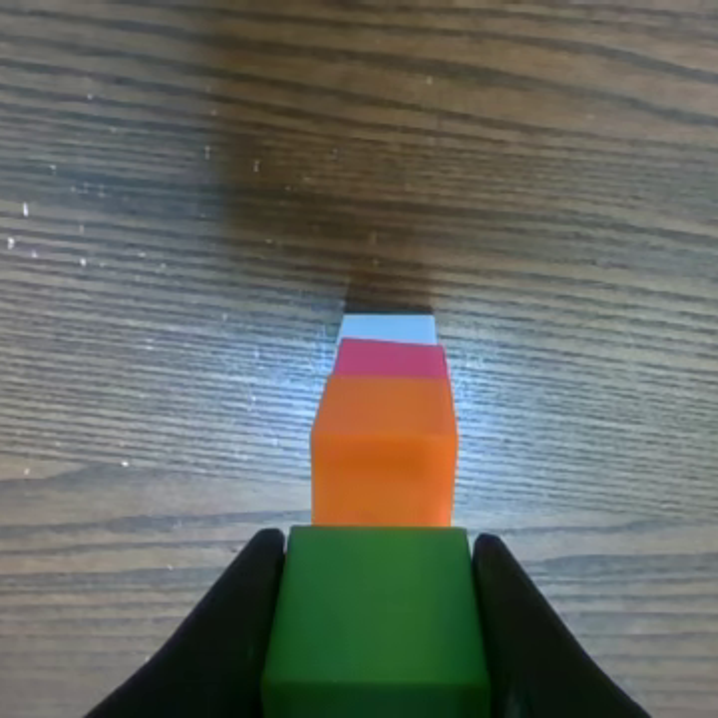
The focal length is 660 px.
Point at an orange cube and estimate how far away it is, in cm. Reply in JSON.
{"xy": [385, 435], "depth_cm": 11.9}
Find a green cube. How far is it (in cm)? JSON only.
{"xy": [377, 651], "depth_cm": 7.8}
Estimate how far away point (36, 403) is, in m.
0.199
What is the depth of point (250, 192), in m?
0.174
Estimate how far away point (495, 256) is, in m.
0.178
